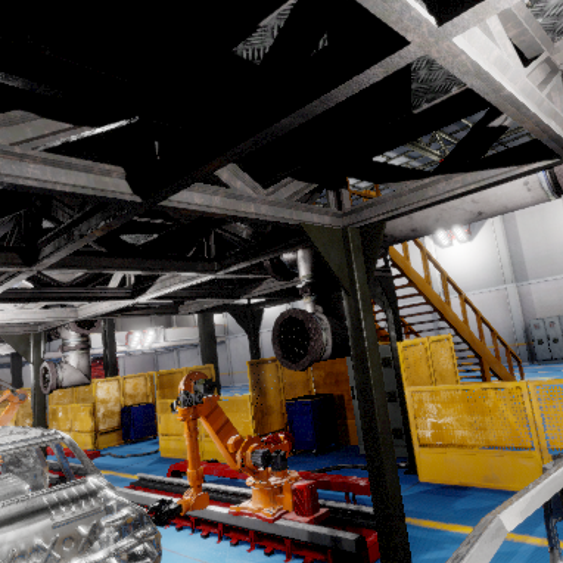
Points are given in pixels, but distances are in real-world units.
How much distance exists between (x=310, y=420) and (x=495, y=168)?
27.0ft

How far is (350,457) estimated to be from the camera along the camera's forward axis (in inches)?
390

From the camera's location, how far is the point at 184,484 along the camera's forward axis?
8.32 metres

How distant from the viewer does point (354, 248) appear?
4190mm

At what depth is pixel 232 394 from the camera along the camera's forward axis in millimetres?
31331

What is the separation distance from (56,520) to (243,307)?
23.0 feet

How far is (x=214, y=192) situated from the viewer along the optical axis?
3381 millimetres

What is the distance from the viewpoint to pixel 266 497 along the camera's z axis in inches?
239

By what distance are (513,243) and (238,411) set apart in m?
18.9

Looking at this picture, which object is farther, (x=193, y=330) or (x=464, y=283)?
(x=193, y=330)

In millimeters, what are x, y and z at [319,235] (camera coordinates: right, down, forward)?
(332, -398, 4007)

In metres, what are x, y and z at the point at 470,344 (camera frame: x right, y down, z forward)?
(4.49, 1.48, 10.88)

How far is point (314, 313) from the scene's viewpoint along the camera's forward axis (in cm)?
471

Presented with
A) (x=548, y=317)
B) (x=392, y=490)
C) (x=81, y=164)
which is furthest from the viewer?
(x=548, y=317)

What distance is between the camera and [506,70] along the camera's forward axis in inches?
84.3

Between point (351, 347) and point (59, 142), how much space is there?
2719mm

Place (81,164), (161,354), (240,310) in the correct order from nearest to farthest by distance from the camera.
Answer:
(81,164) < (240,310) < (161,354)

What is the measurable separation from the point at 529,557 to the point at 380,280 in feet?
15.3

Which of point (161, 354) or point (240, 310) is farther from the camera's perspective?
point (161, 354)

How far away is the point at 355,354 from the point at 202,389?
238cm

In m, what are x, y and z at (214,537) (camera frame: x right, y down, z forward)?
(-0.90, 3.51, 6.68)

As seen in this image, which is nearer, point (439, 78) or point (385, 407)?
point (439, 78)

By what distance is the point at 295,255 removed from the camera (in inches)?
199
